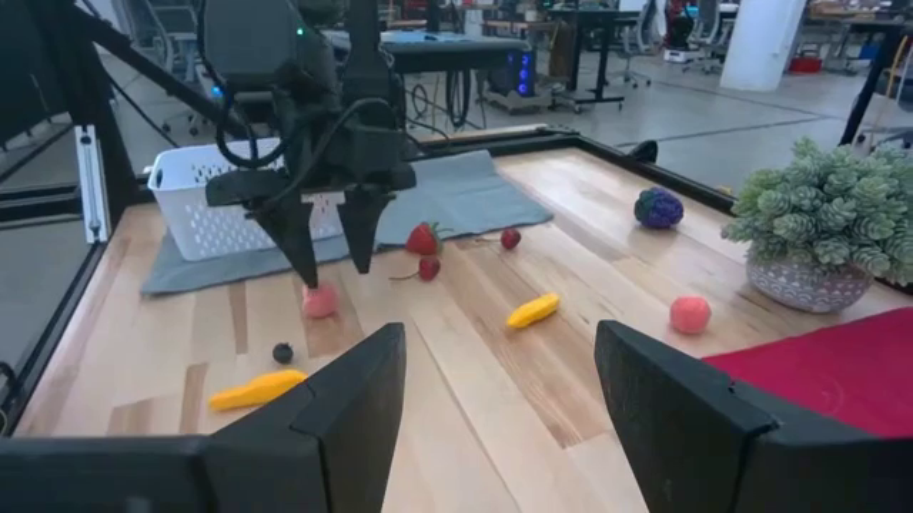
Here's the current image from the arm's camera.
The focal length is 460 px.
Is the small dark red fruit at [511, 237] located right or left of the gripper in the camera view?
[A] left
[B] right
B
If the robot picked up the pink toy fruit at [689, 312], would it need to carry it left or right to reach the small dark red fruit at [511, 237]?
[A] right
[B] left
B
